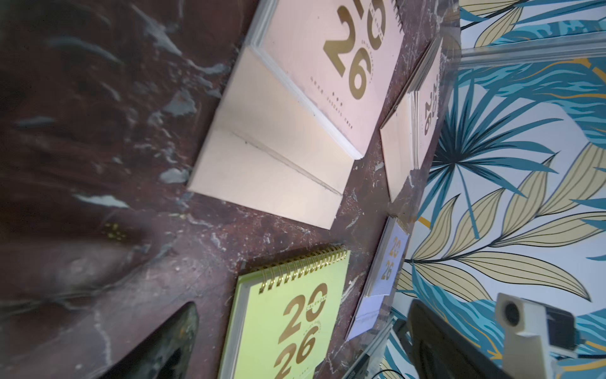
Input: Give me the fingertip distance to the lime green calendar. Reply in plain English.
Output: My estimate: 8.7 cm.
